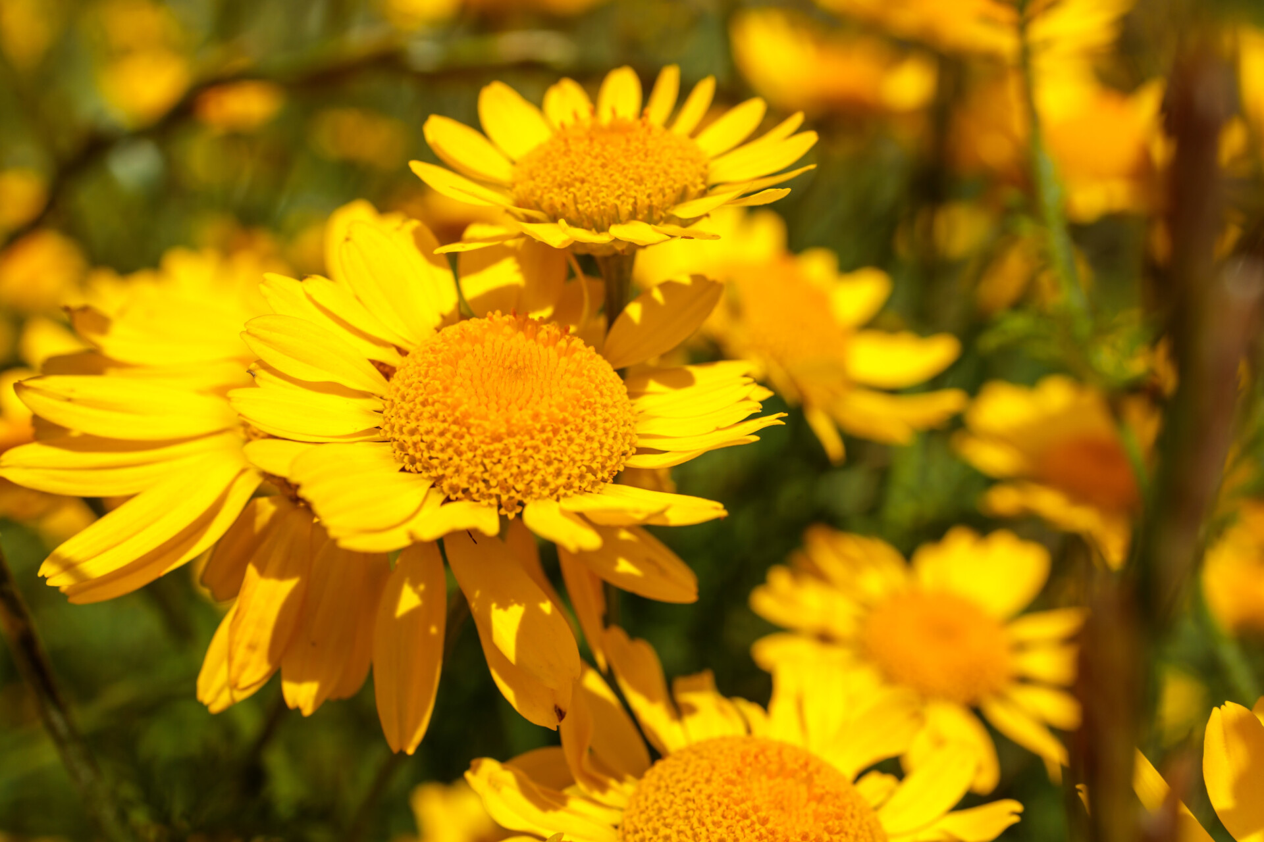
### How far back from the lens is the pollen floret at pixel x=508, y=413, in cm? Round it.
8 cm

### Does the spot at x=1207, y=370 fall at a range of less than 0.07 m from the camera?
Yes

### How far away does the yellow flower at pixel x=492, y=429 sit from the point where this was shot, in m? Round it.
0.08 m

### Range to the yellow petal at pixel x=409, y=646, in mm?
78 mm

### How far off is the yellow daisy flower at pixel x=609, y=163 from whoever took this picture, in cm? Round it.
8 cm

